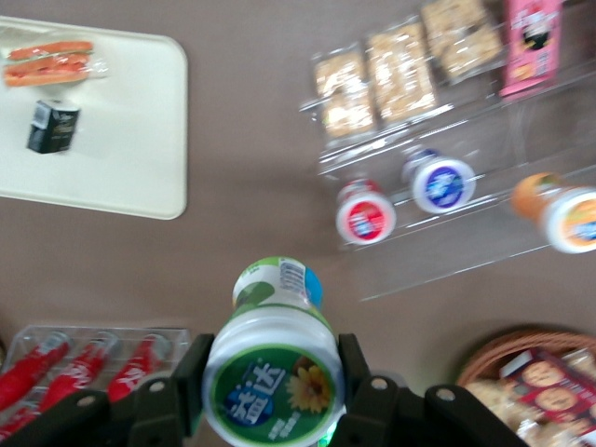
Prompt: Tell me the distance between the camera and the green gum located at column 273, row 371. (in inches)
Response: 5.0 inches

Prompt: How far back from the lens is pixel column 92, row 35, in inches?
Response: 19.6 inches

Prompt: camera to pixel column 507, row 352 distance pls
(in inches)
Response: 22.0 inches

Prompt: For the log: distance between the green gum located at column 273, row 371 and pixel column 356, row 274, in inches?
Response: 18.7 inches

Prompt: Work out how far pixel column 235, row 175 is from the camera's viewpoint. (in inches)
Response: 21.7 inches

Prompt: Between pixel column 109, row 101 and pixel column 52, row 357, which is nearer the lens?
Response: pixel column 109, row 101

